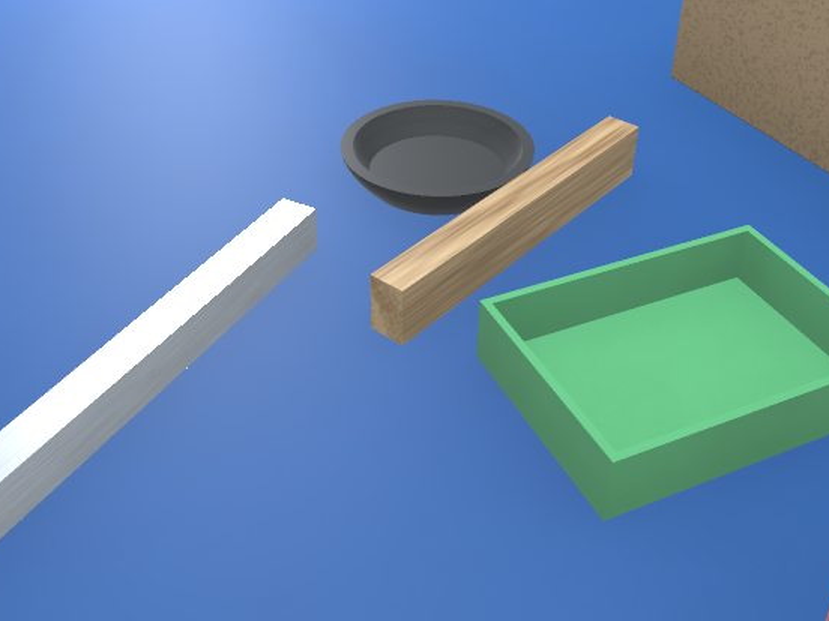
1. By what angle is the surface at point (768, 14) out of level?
90 degrees
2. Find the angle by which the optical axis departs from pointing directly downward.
52 degrees
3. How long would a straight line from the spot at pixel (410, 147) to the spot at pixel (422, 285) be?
3.4 inches
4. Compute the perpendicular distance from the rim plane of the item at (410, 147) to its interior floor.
0.3 inches
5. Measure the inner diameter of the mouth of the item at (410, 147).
2.0 inches
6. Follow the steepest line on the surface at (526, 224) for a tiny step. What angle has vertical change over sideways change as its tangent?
90 degrees
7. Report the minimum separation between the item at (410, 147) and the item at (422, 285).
0.2 inches
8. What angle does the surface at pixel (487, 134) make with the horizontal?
56 degrees
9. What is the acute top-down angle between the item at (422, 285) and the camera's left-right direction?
50 degrees
